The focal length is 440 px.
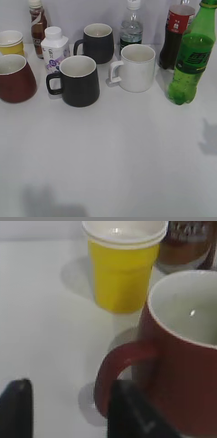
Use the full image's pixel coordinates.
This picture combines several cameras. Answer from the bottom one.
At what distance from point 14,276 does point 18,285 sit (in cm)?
1.8

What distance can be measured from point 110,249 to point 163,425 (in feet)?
0.884

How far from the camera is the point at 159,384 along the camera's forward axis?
293mm

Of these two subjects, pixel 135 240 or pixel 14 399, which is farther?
pixel 135 240

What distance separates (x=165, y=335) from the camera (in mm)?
270

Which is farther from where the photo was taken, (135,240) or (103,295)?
(103,295)

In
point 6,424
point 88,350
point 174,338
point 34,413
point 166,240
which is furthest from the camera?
point 166,240

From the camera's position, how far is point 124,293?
390 mm

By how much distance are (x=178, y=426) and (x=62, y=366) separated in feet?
0.329

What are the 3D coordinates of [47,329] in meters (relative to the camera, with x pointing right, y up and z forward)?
(-0.053, 0.000, 0.387)

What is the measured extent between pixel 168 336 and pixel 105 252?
115 millimetres

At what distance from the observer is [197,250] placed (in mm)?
430

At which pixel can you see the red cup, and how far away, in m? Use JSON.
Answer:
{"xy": [213, 354], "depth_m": 0.264}

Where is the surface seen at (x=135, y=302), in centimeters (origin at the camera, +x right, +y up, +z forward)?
(2.4, 2.4, 40.1)

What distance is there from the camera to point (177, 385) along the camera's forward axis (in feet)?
0.938

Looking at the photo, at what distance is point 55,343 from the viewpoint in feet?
1.225

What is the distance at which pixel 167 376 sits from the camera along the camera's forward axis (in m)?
0.285

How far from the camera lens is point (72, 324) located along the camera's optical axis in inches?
15.49
